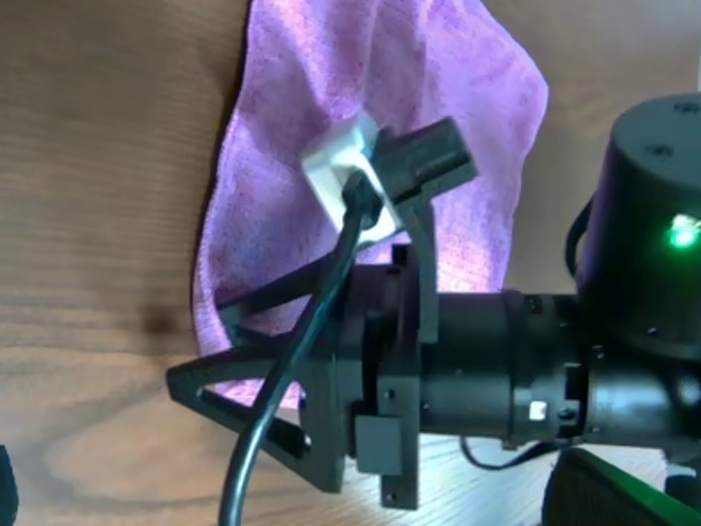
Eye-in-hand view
camera to the point at (332, 430) distance pls
A rough figure will do. Tell me briefly. About 20 cm from the camera.
Say which is more distant from the camera: the cloth at (412, 56) or the point at (24, 314). Answer in a sentence. It's the cloth at (412, 56).
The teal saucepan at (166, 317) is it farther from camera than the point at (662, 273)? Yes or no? I can't see the teal saucepan here.
